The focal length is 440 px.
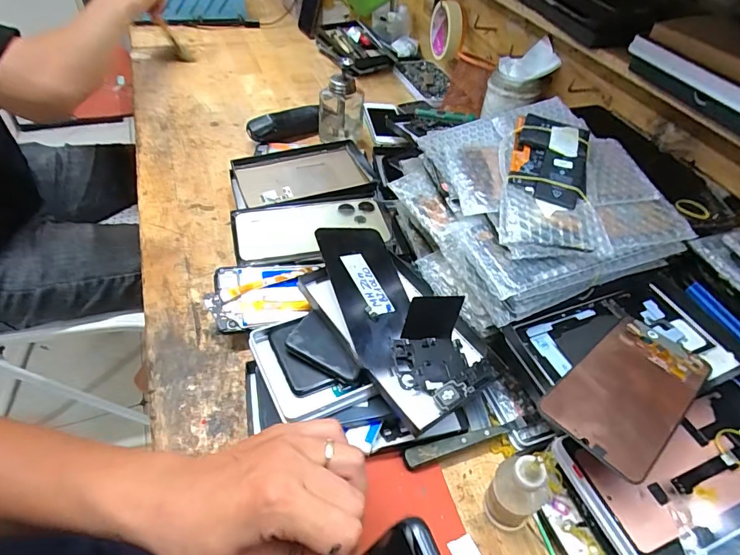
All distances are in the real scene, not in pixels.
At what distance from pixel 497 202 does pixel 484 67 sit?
43.3cm

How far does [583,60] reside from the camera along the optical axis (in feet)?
1.811

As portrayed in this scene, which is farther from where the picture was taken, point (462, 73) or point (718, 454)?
point (462, 73)

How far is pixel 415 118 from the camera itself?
0.685m

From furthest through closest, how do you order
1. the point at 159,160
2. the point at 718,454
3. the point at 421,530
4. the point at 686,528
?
the point at 159,160 > the point at 718,454 > the point at 686,528 > the point at 421,530

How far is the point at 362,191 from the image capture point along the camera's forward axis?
564 millimetres

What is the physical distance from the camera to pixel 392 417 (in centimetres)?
37.3

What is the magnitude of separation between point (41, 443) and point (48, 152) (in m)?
0.757

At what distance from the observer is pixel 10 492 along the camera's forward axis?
0.884 feet

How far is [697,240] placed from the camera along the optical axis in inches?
15.18

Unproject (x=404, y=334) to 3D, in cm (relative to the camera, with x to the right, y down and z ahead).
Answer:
(3.0, 5.0, 38.7)

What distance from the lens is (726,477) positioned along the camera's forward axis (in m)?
0.326

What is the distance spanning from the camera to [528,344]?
1.210 ft

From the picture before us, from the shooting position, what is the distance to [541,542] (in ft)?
1.093

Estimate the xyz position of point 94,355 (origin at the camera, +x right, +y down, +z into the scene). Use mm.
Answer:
(-740, 210, 1191)

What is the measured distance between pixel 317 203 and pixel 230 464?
338mm

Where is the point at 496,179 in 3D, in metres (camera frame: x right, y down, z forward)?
(0.110, -0.084, 0.383)

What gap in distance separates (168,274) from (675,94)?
0.529m

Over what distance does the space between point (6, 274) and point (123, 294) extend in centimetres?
15.6

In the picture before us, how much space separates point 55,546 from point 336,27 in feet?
2.977

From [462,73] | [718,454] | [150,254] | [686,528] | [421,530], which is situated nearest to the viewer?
[421,530]

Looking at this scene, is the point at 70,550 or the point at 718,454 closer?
the point at 718,454

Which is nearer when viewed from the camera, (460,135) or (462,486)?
(462,486)
